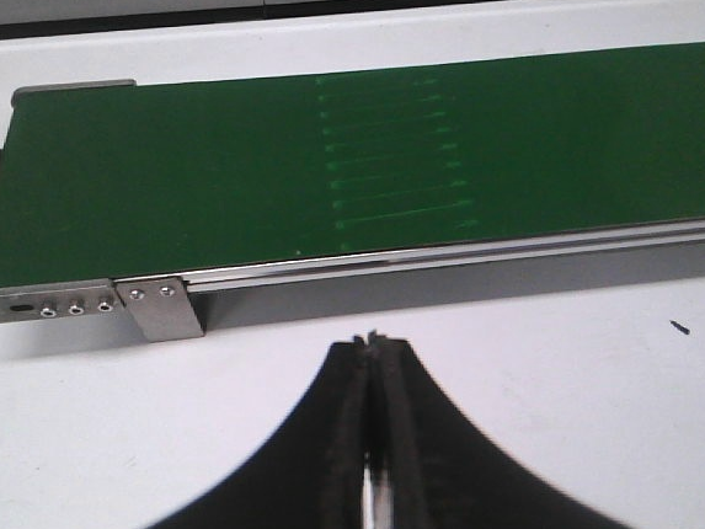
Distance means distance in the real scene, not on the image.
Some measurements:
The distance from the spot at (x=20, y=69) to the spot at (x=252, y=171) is 0.280 m.
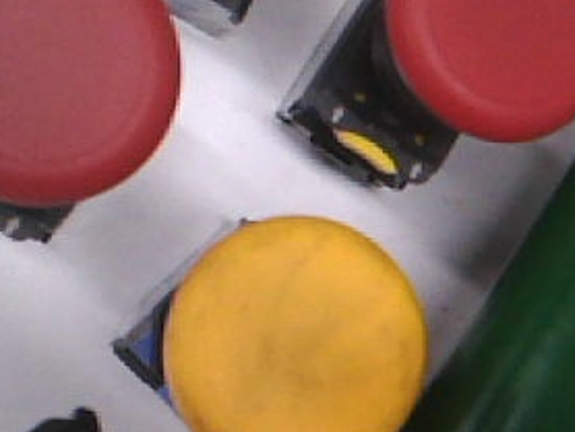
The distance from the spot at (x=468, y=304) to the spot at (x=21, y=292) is 0.097 m.
